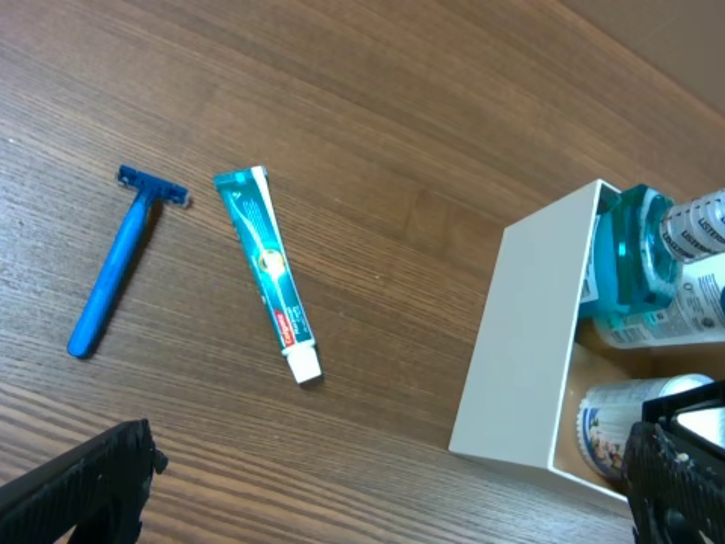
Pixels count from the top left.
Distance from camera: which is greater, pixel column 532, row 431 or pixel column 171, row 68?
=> Pixel column 171, row 68.
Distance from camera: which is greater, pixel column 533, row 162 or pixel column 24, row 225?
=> Pixel column 533, row 162.
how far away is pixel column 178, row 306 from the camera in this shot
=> 0.301 meters.
